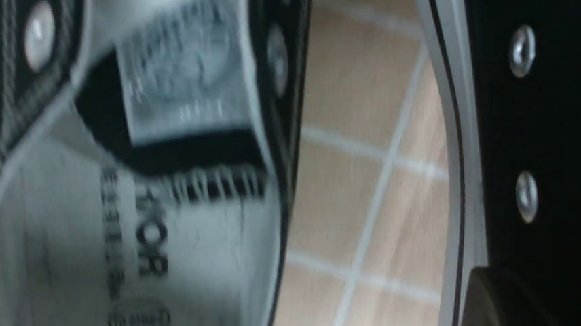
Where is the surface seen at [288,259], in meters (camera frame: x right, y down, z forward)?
(-0.001, 0.032, 0.201)

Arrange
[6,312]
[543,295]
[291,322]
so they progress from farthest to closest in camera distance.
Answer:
[291,322] → [6,312] → [543,295]

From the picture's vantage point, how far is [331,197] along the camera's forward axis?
0.200 meters

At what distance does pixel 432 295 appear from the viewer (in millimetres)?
208

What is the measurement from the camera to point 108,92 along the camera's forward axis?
11.6 centimetres

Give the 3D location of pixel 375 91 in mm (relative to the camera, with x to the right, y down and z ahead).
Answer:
(27, -23, 197)

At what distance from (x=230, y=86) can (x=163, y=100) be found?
0.013 meters

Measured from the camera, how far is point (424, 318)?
0.209 metres

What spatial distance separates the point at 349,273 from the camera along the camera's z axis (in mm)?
203

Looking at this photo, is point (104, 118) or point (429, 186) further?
point (429, 186)

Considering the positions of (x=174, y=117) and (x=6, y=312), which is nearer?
(x=174, y=117)

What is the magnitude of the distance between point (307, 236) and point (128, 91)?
10.1 centimetres

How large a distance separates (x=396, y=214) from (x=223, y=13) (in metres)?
0.116

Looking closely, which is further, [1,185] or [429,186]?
[429,186]

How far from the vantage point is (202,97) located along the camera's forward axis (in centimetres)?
10.5

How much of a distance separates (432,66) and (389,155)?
0.032 meters

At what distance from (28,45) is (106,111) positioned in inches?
0.72

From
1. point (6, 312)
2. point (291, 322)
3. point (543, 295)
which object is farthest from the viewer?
point (291, 322)

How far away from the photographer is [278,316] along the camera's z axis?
7.97 inches

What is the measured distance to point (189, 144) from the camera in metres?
0.107

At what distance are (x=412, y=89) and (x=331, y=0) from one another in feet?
0.126

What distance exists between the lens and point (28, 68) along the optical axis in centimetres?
10.7

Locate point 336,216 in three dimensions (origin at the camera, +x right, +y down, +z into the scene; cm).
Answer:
(1.5, 1.8, 20.1)
